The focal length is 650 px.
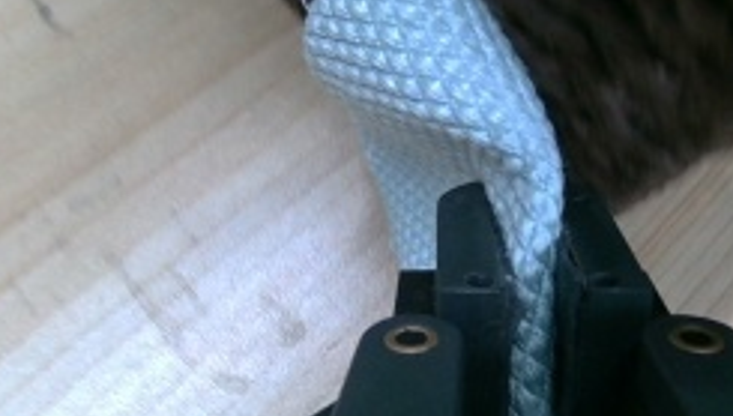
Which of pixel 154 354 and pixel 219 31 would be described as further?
pixel 219 31

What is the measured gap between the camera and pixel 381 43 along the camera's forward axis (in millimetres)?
92

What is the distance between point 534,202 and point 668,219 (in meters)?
0.083

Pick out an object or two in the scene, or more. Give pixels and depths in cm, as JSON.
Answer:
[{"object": "cloth", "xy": [429, 34], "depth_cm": 9.0}]

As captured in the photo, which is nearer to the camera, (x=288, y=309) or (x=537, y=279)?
(x=537, y=279)

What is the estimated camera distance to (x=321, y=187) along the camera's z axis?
6.18 inches

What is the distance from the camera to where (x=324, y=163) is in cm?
15.9

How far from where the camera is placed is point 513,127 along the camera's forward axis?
87 mm

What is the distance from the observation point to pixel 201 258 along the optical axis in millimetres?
152

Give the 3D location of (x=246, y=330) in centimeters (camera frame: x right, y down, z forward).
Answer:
(-2.6, 2.7, 14.7)

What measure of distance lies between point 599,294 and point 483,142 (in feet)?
0.089

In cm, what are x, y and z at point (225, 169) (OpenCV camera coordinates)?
(-3.2, -0.9, 15.9)

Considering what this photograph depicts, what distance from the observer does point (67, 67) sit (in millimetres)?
167

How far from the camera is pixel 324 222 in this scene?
15.4 centimetres

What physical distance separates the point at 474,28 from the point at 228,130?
86mm

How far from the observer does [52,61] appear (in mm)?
167

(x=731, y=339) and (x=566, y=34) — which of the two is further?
(x=566, y=34)

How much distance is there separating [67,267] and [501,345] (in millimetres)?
111
